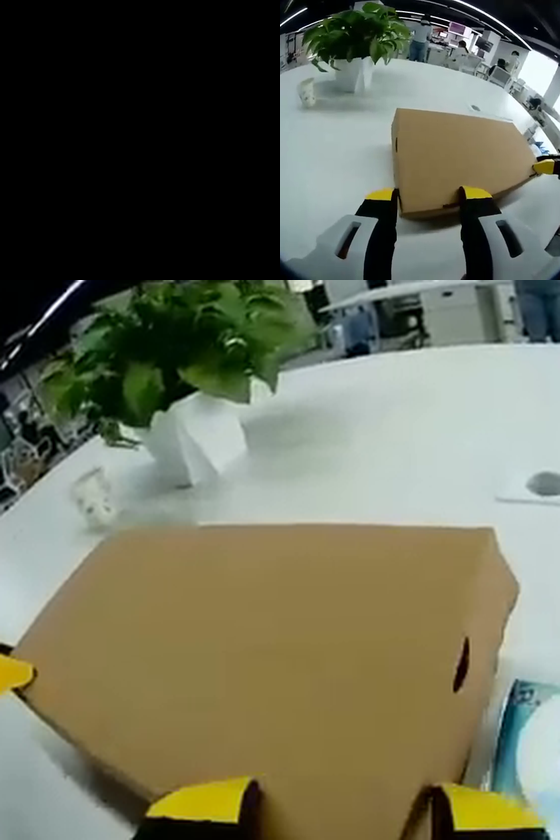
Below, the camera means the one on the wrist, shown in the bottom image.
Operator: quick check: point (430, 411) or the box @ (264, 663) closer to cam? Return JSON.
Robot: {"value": "box @ (264, 663)"}
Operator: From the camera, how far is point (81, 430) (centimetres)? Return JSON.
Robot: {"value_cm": 424.9}
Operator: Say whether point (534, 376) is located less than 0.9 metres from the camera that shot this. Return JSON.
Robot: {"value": true}
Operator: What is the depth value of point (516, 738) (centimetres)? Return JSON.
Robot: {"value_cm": 12.6}
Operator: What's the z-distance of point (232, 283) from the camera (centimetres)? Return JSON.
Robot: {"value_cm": 47.1}
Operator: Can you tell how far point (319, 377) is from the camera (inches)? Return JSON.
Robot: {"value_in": 35.5}
